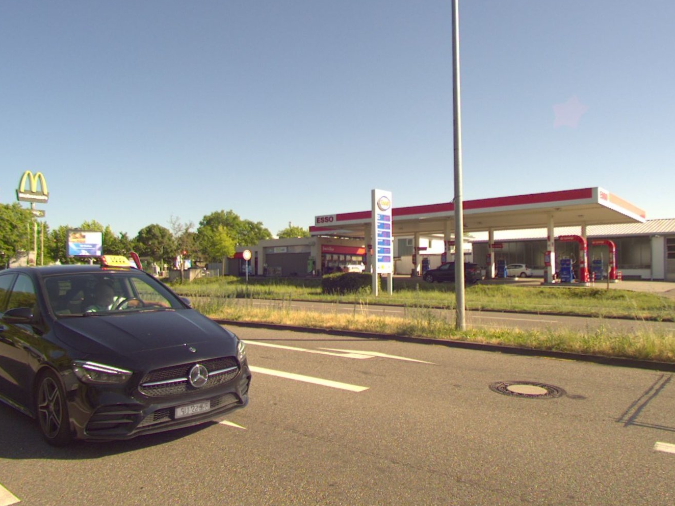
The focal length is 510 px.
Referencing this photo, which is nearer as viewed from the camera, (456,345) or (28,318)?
(28,318)

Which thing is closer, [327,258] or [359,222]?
[359,222]

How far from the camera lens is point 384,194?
1264 inches

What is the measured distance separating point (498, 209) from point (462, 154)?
87.3 feet

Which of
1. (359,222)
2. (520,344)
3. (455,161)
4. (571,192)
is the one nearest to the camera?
(520,344)

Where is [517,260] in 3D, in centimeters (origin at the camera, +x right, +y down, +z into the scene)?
(2017, 81, 5780)

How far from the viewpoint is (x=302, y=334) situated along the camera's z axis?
11.0m

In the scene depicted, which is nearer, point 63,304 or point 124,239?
point 63,304

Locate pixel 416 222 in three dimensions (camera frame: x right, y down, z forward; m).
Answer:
(6.53, -2.47, 42.38)

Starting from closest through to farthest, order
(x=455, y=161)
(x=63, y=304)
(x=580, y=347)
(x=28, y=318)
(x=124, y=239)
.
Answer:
(x=28, y=318) < (x=63, y=304) < (x=580, y=347) < (x=455, y=161) < (x=124, y=239)

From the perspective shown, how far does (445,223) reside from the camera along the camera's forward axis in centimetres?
4132

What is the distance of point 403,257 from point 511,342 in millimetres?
58834

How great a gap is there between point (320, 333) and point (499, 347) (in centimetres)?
391

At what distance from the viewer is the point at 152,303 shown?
20.2ft

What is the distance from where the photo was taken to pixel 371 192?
3139 cm

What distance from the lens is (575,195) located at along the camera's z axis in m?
32.1

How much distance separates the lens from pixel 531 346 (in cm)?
848

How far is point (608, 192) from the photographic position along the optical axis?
3318 centimetres

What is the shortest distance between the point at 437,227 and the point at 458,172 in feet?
124

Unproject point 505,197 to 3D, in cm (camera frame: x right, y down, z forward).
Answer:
(1135, -365, 3491)

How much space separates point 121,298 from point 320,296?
27.2 m

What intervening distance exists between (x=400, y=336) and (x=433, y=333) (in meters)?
0.62

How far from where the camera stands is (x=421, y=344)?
9505 millimetres
